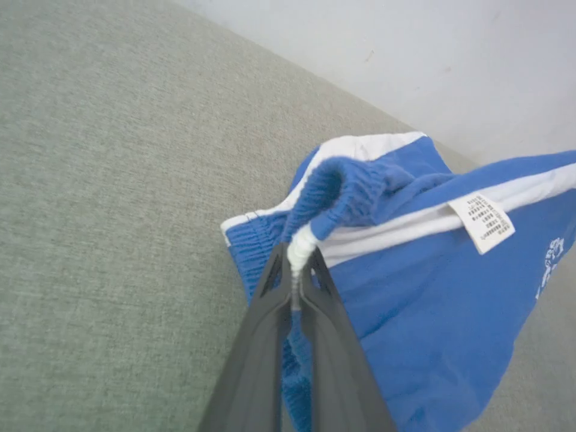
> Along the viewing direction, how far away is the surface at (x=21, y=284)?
12.0cm
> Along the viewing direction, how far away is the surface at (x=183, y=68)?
22.5cm
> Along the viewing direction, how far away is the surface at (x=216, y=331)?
14.1cm
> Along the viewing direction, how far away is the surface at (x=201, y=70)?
23.3cm
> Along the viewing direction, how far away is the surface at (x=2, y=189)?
13.3cm
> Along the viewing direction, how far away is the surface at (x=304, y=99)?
28.3cm
